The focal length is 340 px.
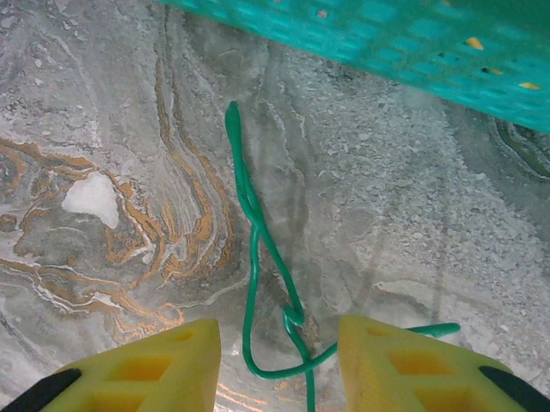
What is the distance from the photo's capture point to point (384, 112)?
0.12 m

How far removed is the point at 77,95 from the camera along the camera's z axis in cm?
12.2

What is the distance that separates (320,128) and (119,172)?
7.6 centimetres

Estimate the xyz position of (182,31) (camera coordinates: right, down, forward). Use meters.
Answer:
(-0.035, -0.065, 0.123)

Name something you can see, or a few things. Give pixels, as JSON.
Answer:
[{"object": "green strand", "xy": [252, 248]}]

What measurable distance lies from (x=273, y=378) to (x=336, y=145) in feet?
0.29

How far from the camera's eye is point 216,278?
123 mm

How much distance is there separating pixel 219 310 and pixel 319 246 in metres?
0.04

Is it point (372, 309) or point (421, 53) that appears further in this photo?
point (372, 309)

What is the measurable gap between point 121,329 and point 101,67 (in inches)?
3.80

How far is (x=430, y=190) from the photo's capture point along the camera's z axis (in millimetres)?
125

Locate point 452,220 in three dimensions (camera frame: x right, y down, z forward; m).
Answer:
(0.066, 0.005, 0.125)

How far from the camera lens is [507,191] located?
12.6 centimetres

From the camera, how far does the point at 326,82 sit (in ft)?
0.41

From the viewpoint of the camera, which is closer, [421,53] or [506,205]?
[421,53]

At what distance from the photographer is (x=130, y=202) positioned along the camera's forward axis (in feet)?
0.40

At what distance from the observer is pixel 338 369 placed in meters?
0.12

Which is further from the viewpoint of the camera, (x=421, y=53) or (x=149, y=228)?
(x=149, y=228)
